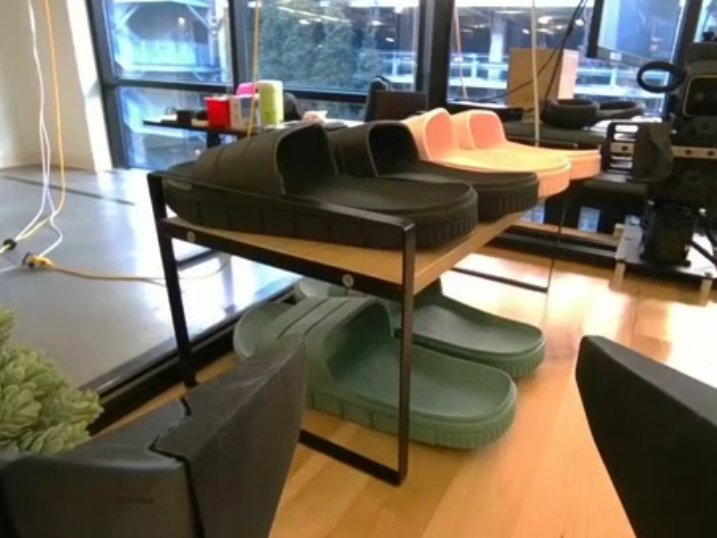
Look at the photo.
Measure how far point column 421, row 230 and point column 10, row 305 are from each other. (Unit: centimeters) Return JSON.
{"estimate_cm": 269.4}
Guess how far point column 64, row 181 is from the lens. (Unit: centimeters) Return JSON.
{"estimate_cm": 418.6}
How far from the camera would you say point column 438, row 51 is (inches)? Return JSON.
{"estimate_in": 47.4}
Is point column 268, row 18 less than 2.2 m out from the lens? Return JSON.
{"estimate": false}
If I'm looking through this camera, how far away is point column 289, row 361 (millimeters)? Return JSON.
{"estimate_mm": 93}
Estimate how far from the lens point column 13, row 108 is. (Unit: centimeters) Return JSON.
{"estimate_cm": 386.6}
